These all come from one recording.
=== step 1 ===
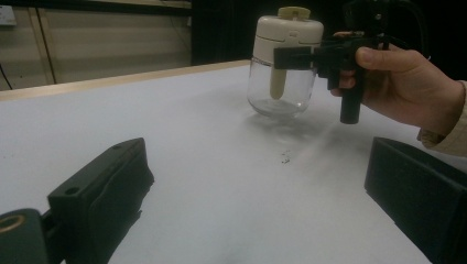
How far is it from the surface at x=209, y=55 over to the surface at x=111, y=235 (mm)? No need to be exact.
1654
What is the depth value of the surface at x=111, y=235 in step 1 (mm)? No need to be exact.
66
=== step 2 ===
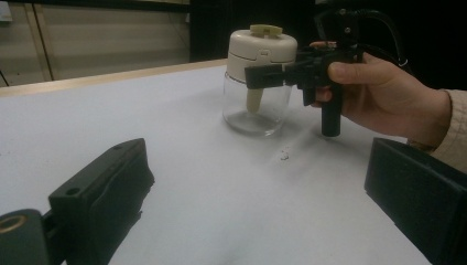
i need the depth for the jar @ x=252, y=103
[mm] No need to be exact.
281
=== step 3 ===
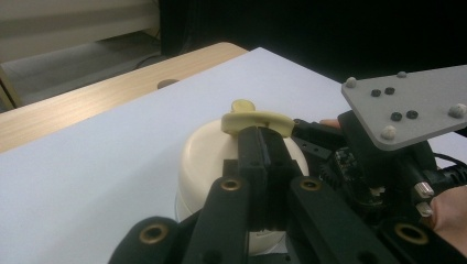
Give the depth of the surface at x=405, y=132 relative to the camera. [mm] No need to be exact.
104
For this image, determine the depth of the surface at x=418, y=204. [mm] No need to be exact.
110
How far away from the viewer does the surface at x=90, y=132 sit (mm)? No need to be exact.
291
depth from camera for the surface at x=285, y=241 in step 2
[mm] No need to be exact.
179
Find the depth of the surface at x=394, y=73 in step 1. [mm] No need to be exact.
249
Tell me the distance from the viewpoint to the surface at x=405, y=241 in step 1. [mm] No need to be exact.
194
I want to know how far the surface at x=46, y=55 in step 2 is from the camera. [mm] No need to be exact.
1222
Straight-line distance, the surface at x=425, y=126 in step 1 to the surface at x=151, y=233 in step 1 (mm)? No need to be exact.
302
